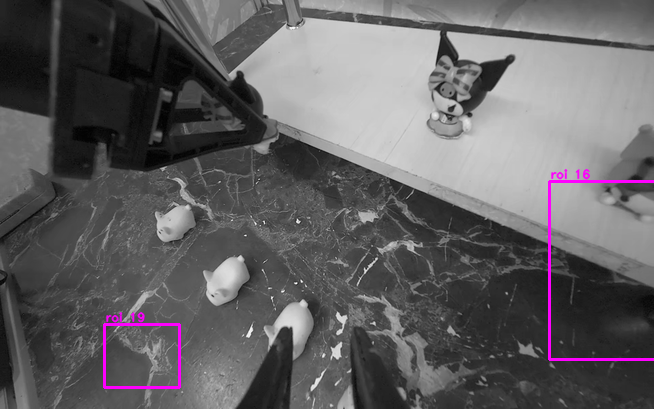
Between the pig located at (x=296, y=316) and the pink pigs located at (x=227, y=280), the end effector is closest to the pig.
